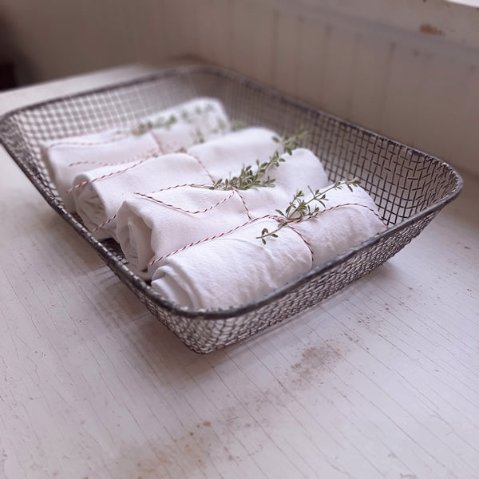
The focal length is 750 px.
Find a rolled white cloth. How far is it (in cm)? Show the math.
Pixel: (268, 262)
Edges: (160, 292), (377, 212)
Size in the image = √((377 − 160)² + (292 − 212)²) = 231 px
Actual size ≈ 19.2 cm
Distance = focal length × actual size ÷ size in the image = 750 × 19.2 ÷ 231 = 62.3 cm
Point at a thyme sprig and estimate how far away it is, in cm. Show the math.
Pixel: (305, 207)
Edges: (256, 237), (356, 178)
Size in the image = √((356 − 256)² + (237 − 178)²) = 116 px
Actual size ≈ 10.3 cm
Distance = focal length × actual size ÷ size in the image = 750 × 10.3 ÷ 116 = 66.6 cm
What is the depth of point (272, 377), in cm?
61.8
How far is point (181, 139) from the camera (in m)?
0.861
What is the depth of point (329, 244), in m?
0.656
